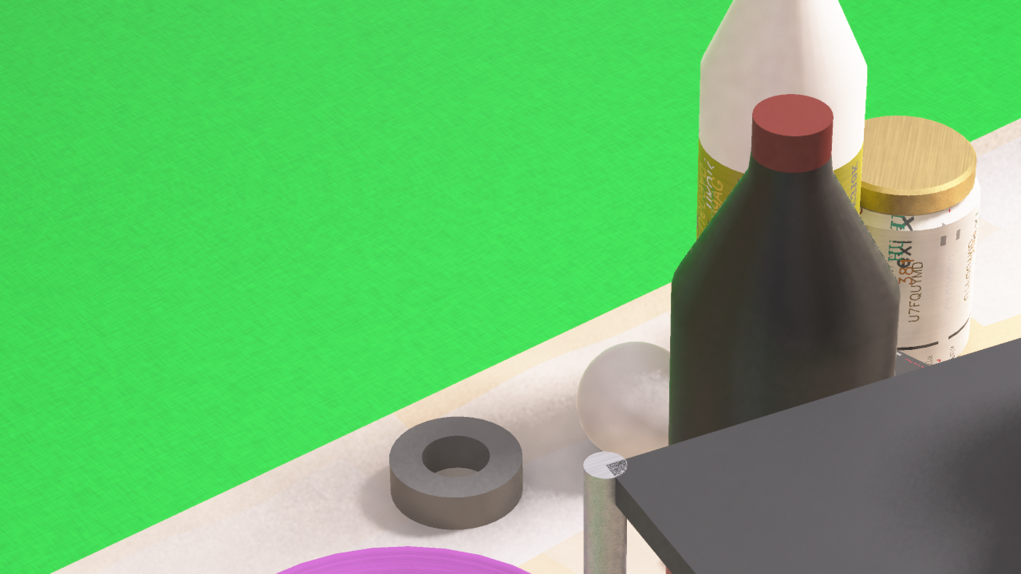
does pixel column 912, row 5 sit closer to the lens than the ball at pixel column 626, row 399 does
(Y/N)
N
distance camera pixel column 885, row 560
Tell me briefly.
Somewhere near 3.6 feet.
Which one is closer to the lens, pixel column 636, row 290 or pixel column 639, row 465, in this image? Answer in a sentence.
Pixel column 639, row 465 is the nearer one.
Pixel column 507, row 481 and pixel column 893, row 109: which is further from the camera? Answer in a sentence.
My answer is pixel column 893, row 109.
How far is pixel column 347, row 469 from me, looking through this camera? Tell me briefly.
5.0 feet or so.
